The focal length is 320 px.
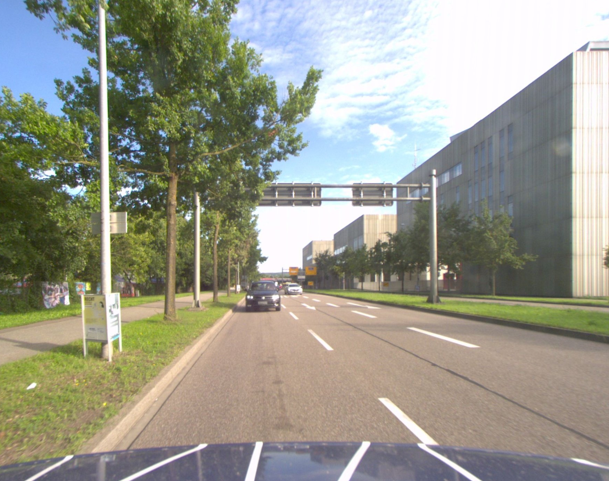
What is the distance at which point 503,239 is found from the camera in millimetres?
31393

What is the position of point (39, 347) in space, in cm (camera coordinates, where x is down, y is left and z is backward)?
(252, 643, -650)

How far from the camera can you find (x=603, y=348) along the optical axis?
25.6 feet

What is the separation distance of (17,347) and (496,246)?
3669cm

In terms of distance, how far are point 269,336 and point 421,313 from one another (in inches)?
353

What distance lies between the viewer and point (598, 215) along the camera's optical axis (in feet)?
116

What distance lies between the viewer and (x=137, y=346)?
6.62 metres

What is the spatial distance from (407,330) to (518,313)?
526 cm

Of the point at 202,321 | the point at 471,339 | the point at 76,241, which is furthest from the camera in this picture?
the point at 76,241

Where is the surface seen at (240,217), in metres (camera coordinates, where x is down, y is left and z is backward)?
(-0.90, 2.68, -12.67)

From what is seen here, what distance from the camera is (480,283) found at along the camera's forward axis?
1823 inches

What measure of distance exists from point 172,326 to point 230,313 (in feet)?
19.4

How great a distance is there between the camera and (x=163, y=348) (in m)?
6.28

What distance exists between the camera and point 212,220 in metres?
19.8

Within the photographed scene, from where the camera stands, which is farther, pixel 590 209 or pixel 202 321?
pixel 590 209

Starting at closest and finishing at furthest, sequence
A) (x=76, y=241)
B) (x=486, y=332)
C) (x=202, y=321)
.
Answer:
(x=486, y=332) → (x=202, y=321) → (x=76, y=241)

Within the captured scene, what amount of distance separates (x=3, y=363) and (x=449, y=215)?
152 feet

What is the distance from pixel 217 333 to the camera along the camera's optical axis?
978 centimetres

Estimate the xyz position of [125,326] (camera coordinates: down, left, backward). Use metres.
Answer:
(2.97, 6.30, -9.95)

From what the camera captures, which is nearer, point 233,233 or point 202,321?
point 202,321

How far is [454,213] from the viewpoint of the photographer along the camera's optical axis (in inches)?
1768

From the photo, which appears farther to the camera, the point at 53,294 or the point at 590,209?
the point at 590,209

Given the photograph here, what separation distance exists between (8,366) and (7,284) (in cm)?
1304
